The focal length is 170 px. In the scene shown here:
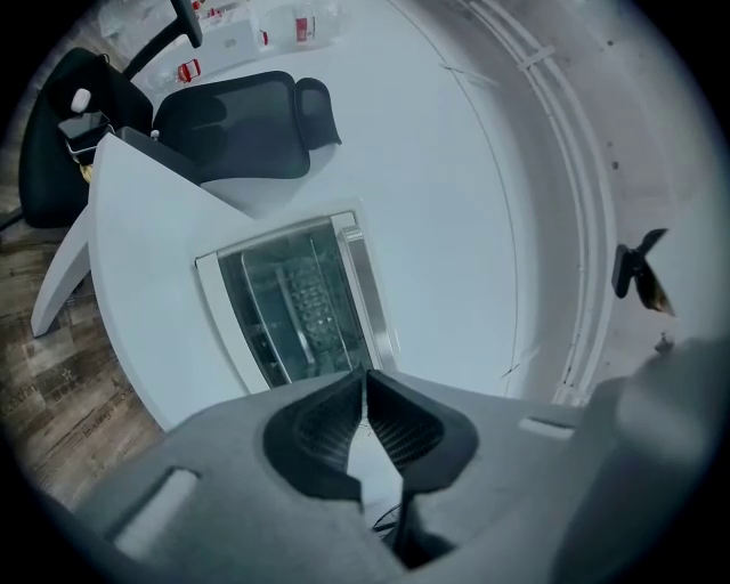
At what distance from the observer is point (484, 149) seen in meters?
0.608

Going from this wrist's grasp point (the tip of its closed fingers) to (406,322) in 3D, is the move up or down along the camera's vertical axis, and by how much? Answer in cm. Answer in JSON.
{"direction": "down", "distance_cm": 8.4}

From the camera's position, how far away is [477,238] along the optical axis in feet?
2.146

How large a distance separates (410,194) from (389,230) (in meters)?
0.162

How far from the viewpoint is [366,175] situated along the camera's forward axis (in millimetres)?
534

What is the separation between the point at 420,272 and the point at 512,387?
1169 mm

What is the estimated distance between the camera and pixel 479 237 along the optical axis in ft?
2.153

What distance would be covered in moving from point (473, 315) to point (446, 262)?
0.981ft

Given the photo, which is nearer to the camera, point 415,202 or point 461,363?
point 415,202

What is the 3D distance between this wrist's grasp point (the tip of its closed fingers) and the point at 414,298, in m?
0.559

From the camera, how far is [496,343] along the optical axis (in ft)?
2.565

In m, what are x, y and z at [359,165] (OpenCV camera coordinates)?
(-0.015, -0.420, 0.525)

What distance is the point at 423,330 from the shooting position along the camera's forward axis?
66.9 centimetres

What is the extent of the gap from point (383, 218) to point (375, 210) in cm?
3.9

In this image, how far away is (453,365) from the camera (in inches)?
28.85

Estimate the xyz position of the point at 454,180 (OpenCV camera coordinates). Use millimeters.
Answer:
(371, -437, 595)

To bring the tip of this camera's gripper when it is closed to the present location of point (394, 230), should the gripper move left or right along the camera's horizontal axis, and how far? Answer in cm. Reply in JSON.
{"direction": "right", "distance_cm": 9.7}

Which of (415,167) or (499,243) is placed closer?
(415,167)

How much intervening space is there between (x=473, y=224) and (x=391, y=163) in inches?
16.60

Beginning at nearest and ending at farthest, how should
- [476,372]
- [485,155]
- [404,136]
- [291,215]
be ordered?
[291,215]
[404,136]
[485,155]
[476,372]

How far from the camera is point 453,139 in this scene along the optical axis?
0.571 metres

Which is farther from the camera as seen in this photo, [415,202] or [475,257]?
[475,257]

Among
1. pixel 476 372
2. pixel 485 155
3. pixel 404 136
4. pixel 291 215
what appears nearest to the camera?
pixel 291 215

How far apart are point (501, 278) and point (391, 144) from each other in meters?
0.782

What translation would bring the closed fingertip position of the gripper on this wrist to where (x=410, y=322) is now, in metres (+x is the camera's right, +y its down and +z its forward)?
(0.171, 0.085, 0.541)

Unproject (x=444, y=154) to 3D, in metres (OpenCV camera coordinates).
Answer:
(0.331, -0.550, 0.572)

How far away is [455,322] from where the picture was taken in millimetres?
696
